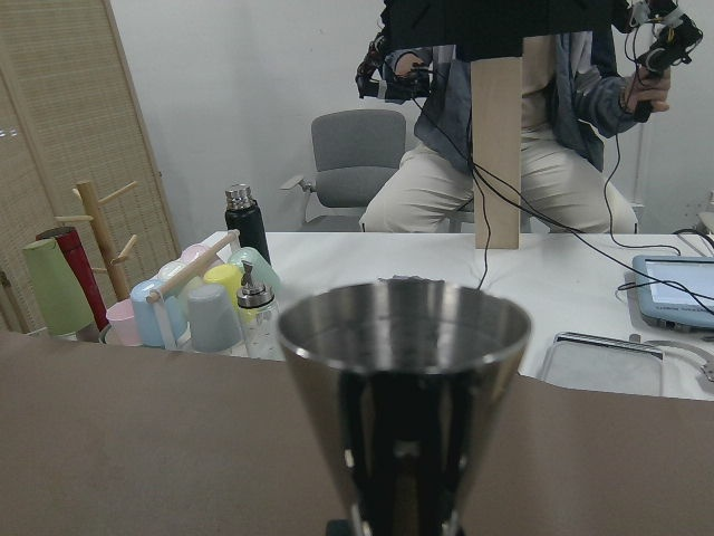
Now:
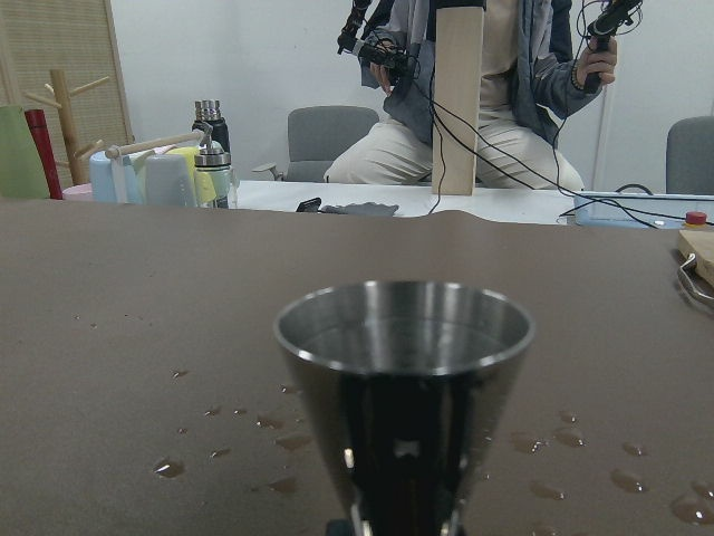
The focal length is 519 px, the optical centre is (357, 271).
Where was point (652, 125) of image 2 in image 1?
[700, 107]
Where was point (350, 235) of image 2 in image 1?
hidden
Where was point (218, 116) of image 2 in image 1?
[250, 203]
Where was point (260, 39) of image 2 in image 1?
[275, 45]
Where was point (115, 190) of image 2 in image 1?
[160, 330]
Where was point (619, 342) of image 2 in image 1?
out of view
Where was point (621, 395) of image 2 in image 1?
out of view
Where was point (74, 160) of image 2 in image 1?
[112, 267]
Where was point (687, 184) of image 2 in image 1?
out of view
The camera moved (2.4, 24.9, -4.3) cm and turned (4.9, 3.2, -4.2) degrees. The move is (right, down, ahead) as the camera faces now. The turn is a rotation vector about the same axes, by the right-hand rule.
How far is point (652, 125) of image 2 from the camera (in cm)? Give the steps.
Same point in image 1: (700, 107)
Lens distortion: small
Without the rotation = (700, 107) rotated by (-4.9, -3.2, 4.2) degrees = (662, 182)
Parallax in y = 182 − 125 = 57 px
Pixels from centre = 182 − 271 = -89 px
Depth = (focal length × move down − pixels from centre × move ahead) / parallax = (519 × 24.9 − (-89) × (-4.3)) / 57 = (12923.1 − 382.7) / 57 = 12540.4 / 57 = 220.0 cm
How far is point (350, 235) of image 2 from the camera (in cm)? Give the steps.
Same point in image 1: hidden, so can't triangulate
Depth ≈ 57.7 cm
